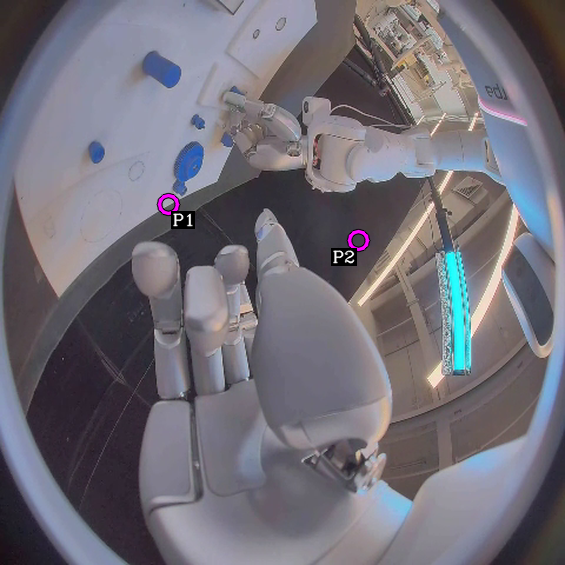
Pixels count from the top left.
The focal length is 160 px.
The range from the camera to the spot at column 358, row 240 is 115.5 cm.
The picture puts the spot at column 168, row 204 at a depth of 24.5 cm.
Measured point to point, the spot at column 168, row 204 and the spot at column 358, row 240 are 125.6 cm apart.
